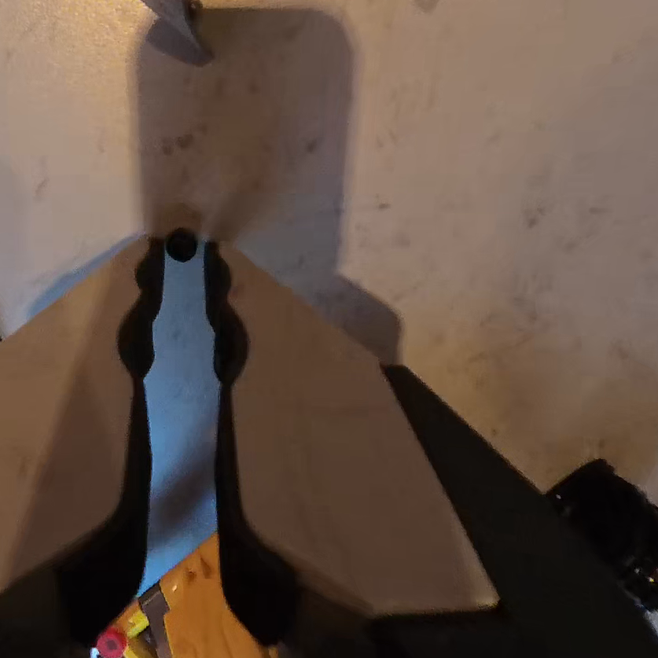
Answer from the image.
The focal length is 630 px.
- nearer of the spot at x=369, y=529 and the spot at x=550, y=389: the spot at x=369, y=529
- the spot at x=294, y=465 depth estimate: 8.1 cm
- nearest to cam (the spot at x=25, y=521|the spot at x=410, y=70): the spot at x=25, y=521
- the spot at x=571, y=221 camera depth: 16.7 cm
- the spot at x=410, y=70–the spot at x=294, y=465 distance: 9.9 cm
- lens-to-spot at x=575, y=377 distance: 18.8 cm
- direct distance the spot at x=550, y=389–the spot at x=369, y=529: 12.5 cm
